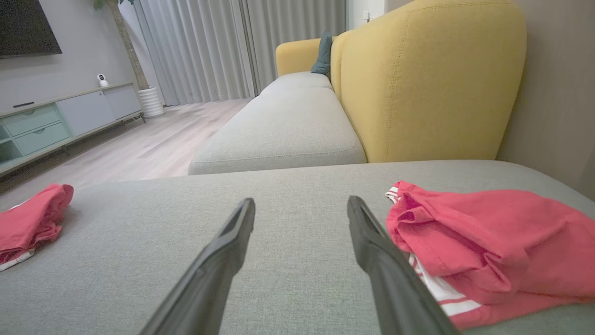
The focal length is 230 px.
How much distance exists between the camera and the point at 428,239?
239 millimetres

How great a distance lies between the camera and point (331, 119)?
2.856ft

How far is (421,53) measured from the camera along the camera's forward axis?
1.552 feet

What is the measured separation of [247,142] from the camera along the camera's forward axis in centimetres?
74.3

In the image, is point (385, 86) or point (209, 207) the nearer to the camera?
point (209, 207)

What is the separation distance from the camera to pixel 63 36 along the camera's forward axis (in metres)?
2.229

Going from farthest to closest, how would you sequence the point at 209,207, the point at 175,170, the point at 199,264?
1. the point at 175,170
2. the point at 209,207
3. the point at 199,264

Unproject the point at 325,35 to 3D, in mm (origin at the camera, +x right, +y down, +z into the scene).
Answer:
(269, -1488, 2232)

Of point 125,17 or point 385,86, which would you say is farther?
point 125,17

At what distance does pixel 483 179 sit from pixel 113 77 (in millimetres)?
3880

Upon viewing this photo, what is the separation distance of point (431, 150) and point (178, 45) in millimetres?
4168

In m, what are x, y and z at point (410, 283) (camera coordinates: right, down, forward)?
(0.032, 0.028, 0.064)

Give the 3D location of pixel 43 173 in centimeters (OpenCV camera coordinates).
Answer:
(-207.2, -10.3, 176.3)

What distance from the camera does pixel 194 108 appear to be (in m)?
3.432

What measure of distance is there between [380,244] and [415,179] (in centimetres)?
37.4

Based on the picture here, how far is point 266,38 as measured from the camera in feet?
11.025

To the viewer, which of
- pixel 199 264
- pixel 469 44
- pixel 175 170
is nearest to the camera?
pixel 199 264

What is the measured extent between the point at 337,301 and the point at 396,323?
0.185 meters

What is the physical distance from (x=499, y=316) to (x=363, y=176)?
0.282m

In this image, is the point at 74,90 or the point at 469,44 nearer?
the point at 469,44

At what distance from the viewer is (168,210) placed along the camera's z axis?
0.399 m

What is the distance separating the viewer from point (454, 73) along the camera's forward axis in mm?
480

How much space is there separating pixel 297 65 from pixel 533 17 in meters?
2.488
